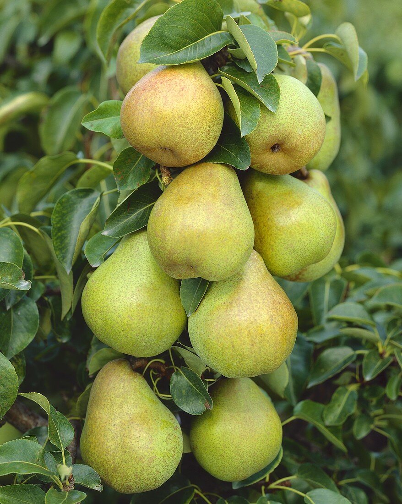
Operator: If you measured from the camera, how much farther would the green leaf near <72, 223> be than the pear cluster near <211, 253>?
Robot: around 4.2in
Operator: Is point <253, 1> set back farther from the camera than the red-blushed pear near <129, 431>?
Robot: yes
Operator: Estimate the distance from the camera to point <7, 340>.
Robot: around 21.6in
Operator: So is point <273, 128> further from the camera than 8.1in, would you say?
Robot: yes
Operator: what's the real distance the pear cluster near <211, 253> to the red-blushed pear near <129, 431>
Robot: around 5.4in
Operator: In three-dimensional space, how far apart are the green leaf near <72, 223> and point <253, 1>?
Robot: around 8.9in
